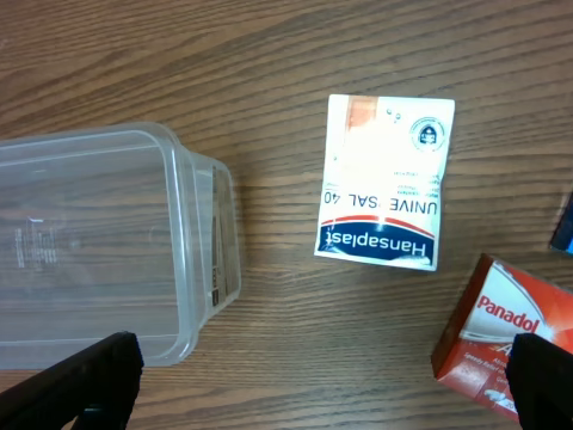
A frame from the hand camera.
gripper pushed 50 centimeters where it points... still short of the container seen at (98,257)? True or false?

False

gripper pushed 30 centimeters where it points... still short of the red box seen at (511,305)? True or false?

False

Which way should the end effector shift to line up with the container seen at (98,257), left or right?

Left

Sideways adjustment for the red box?

Right by 11.8 centimeters

